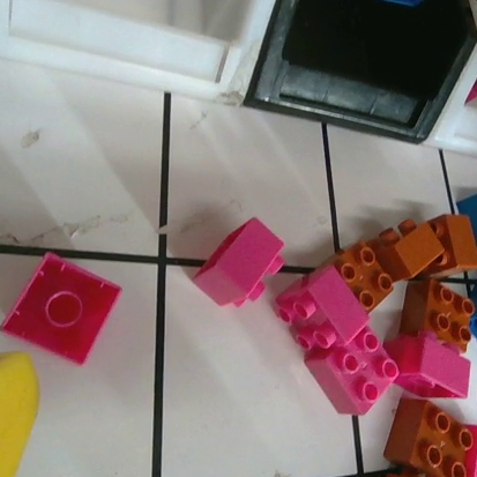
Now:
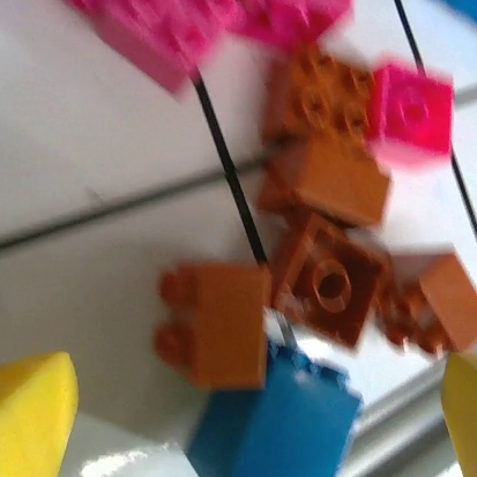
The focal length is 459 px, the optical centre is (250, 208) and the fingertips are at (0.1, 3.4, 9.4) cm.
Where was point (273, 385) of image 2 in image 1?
out of view
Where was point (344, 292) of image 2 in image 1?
out of view
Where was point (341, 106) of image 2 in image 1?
[449, 457]
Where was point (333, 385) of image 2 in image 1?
out of view
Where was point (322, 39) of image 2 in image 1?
[439, 399]
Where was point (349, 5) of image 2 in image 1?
[465, 392]
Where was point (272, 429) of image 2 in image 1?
out of view
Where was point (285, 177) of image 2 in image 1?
out of view
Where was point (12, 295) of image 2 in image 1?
out of view
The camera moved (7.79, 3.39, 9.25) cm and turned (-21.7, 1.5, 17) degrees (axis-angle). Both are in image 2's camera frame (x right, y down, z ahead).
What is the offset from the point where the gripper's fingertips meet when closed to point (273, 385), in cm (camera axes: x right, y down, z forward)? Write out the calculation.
Same point in image 1: out of view, so can't triangulate
Depth ≈ 12.3 cm
Right of the camera = (x − centre x) × depth / focal length = (273 − 250) × 12.3 / 459 = 0.6 cm
Down from the camera = (y − centre y) × depth / focal length = (385 − 208) × 12.3 / 459 = 4.7 cm
From the fingertips = (right, down, depth) − fingertips = (0.6, 4.7, 12.3) − (0.1, 3.4, 9.4) = (0.5, 1.3, 2.9) cm
If I closed now, would that point be between the fingertips? no
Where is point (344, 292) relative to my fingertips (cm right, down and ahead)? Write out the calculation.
Same point in image 1: out of view, so can't triangulate
Depth ≈ 14.4 cm
Right of the camera = (x − centre x) × depth / focal length = (344 − 250) × 14.4 / 459 = 2.9 cm
Down from the camera = (y − centre y) × depth / focal length = (292 − 208) × 14.4 / 459 = 2.6 cm
From the fingertips = (right, down, depth) − fingertips = (2.9, 2.6, 14.4) − (0.1, 3.4, 9.4) = (2.8, -0.8, 5.0) cm
If I closed now, would that point be between the fingertips? no
